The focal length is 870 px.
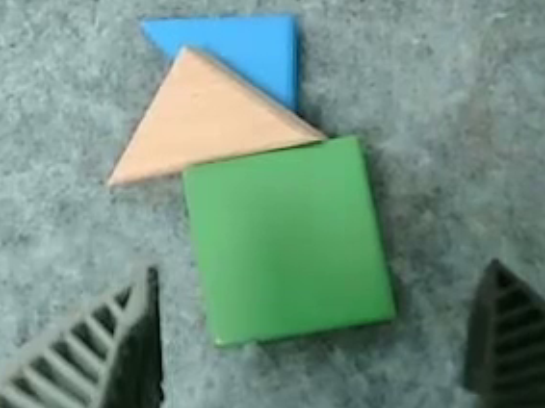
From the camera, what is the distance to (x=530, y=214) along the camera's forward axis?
0.508 ft

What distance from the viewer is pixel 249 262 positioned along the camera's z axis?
0.15 metres

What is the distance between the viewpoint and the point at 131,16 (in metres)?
0.18

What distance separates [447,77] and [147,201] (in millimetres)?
62

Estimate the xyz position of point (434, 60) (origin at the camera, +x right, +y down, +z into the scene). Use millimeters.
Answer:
(31, -27, 165)

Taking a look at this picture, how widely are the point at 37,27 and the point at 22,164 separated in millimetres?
30

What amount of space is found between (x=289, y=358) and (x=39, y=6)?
92 mm

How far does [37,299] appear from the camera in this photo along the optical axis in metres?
0.17

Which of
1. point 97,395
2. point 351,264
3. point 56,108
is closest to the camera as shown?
point 97,395

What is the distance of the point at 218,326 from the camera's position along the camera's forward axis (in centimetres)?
15.0

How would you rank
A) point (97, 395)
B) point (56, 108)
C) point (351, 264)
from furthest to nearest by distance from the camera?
point (56, 108) → point (351, 264) → point (97, 395)

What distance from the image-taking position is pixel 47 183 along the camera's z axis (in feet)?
0.57

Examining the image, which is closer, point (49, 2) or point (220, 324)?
point (220, 324)

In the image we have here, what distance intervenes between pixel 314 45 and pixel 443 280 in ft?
0.17

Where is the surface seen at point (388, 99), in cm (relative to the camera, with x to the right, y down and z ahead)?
(2.2, -2.0, 16.5)

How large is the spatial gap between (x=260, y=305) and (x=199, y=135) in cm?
3.2

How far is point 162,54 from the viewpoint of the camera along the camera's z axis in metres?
0.18

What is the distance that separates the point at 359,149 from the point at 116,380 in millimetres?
68

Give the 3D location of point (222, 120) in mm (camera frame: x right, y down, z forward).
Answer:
(-9, -15, 153)

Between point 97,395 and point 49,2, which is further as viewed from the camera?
point 49,2

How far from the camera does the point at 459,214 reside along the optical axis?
0.516ft

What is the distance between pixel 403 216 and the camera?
0.16 meters

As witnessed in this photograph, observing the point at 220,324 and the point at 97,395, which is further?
the point at 220,324
